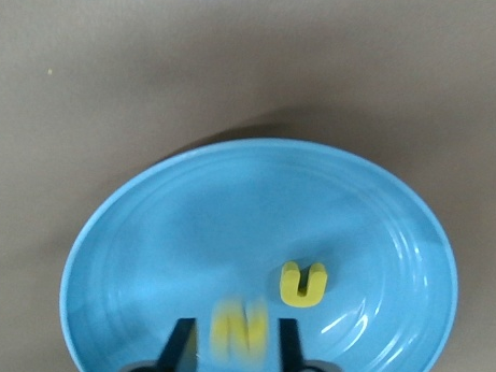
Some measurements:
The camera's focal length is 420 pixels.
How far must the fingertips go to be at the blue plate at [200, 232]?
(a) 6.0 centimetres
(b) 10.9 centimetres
(a)
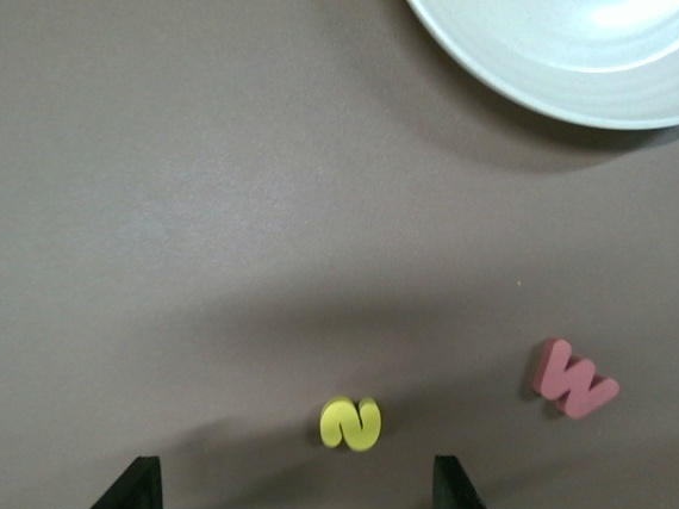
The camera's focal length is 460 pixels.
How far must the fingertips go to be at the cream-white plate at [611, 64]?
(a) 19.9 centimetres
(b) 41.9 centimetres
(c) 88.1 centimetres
(a)
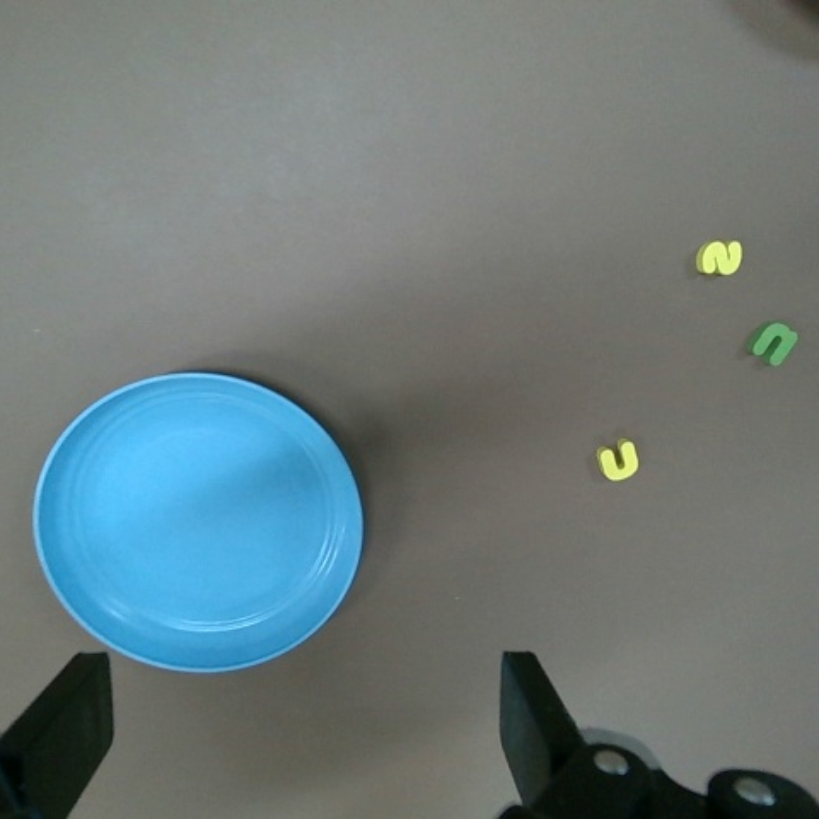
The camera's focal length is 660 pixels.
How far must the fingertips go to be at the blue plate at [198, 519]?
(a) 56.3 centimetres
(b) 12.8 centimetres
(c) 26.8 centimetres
(c)
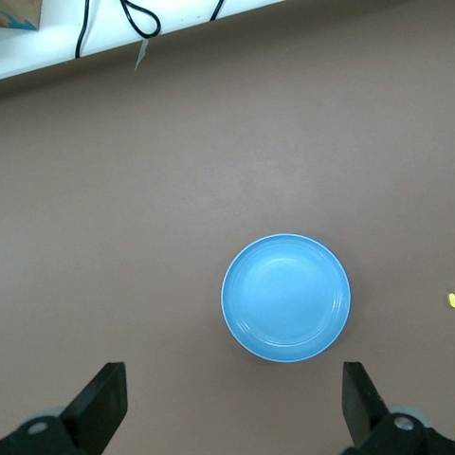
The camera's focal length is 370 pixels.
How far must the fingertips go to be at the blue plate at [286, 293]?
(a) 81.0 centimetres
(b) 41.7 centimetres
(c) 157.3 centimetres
(b)
